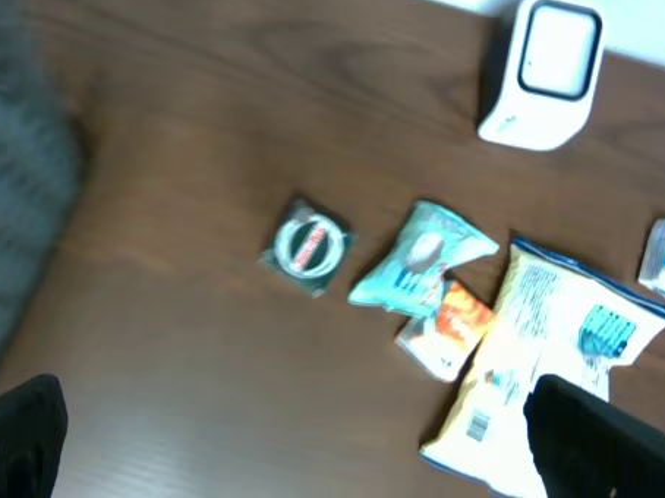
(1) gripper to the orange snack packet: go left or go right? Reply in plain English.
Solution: right
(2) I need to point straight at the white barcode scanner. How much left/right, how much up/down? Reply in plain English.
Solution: Needs 22.8 cm right and 3.8 cm up to point at the white barcode scanner.
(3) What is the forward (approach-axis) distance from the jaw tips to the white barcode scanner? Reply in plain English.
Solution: Close to 38.4 cm.
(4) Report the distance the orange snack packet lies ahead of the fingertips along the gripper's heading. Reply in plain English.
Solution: Looks like 25.2 cm.
